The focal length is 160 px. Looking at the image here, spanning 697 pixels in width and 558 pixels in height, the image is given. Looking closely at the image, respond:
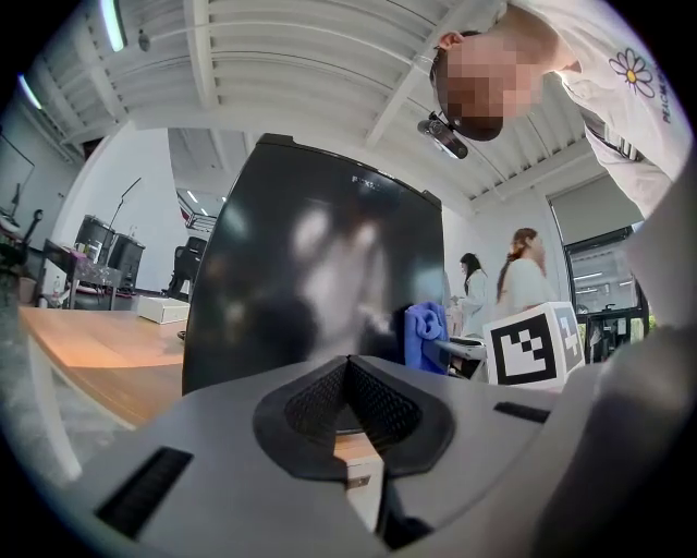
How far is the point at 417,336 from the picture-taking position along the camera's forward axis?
0.754 ft

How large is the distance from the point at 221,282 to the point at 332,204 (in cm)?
19.5

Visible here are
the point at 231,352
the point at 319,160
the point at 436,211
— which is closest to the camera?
the point at 231,352

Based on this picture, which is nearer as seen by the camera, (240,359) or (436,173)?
(240,359)

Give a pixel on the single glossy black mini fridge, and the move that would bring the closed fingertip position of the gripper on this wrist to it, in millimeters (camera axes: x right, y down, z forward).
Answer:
(316, 271), offset (-52, -58, 114)

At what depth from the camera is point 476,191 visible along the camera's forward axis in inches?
79.06

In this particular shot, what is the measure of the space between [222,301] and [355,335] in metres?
0.186

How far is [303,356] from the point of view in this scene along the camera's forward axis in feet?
0.662

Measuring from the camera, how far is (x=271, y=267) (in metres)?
0.206

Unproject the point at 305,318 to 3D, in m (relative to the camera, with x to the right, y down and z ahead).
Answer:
(-0.057, 0.058, 0.211)

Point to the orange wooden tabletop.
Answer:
[98, 350]

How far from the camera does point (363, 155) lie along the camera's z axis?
5.341 feet

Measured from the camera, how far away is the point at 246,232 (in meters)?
0.201

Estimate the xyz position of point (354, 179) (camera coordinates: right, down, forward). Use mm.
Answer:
(11, -168, 262)

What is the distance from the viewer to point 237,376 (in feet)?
0.559

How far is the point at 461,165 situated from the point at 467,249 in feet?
4.196

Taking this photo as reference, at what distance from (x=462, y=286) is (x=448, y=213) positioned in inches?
55.60

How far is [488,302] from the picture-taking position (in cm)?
186.7

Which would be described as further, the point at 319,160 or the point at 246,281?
the point at 319,160
